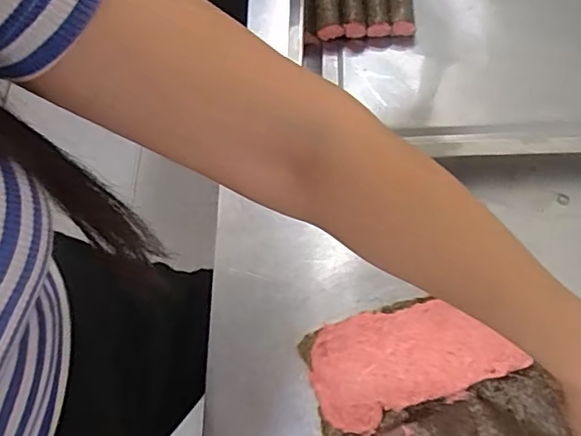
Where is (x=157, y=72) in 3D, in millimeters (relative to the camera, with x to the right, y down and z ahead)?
(-51, -58, 214)

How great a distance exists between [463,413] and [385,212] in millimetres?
232

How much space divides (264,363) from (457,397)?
155 mm

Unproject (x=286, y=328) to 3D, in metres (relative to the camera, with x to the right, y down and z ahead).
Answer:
(-0.001, 0.089, 0.461)

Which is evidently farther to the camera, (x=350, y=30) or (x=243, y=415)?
(x=350, y=30)

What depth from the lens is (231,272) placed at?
48.7 centimetres

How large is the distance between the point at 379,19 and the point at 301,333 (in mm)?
319

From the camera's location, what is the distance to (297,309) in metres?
0.465

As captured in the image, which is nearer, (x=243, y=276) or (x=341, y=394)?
(x=341, y=394)

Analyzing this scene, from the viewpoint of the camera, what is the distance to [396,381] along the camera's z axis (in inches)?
16.89

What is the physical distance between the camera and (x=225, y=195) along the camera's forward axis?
19.91 inches

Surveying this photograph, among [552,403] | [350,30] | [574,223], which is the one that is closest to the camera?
[552,403]

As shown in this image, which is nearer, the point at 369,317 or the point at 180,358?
the point at 369,317

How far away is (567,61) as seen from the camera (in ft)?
1.719

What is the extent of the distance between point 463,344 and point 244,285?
18.9cm

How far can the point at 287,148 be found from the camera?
24.7 centimetres

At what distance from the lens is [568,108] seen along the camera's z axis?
0.496 metres

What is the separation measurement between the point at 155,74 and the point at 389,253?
0.149 metres

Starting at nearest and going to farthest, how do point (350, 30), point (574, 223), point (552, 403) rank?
point (552, 403) → point (574, 223) → point (350, 30)

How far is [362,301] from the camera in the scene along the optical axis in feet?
1.507

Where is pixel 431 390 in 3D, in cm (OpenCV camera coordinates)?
(11.0, 13.2, 42.3)

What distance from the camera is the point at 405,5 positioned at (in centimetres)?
53.1

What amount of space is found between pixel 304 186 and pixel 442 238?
0.079 metres
